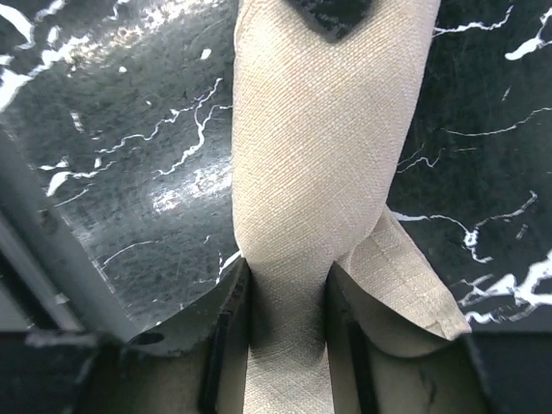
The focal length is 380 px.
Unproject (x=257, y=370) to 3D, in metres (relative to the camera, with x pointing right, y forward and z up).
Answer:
(-0.006, 0.125, -0.054)

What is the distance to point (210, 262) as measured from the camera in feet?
0.516

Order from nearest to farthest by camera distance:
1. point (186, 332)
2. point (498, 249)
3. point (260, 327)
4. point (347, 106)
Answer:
1. point (186, 332)
2. point (347, 106)
3. point (260, 327)
4. point (498, 249)

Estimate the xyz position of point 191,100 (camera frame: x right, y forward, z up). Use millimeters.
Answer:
(-30, 136, 38)

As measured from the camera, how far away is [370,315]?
0.087 metres

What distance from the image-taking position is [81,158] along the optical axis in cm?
14.7

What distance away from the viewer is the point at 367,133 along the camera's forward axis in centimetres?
10.6

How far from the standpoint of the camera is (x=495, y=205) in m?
0.140

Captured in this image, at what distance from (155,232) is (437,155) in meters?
0.113

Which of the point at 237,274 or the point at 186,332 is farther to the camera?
the point at 237,274

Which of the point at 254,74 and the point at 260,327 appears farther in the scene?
the point at 260,327

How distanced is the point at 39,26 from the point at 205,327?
0.394 ft

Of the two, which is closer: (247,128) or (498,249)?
(247,128)

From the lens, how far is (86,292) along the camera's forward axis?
0.171 metres

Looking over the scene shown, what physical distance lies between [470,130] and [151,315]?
15.0cm

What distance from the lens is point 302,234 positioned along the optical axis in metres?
0.114

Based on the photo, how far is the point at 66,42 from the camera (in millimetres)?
133

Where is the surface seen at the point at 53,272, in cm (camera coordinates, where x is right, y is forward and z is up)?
(-9.9, 17.0, -2.9)

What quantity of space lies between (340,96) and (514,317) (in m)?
0.127

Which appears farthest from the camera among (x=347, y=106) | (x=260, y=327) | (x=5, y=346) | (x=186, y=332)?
(x=260, y=327)

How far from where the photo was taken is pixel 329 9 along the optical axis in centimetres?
9.2

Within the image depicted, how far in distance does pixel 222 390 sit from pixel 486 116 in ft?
0.402

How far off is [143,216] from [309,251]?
0.073 meters
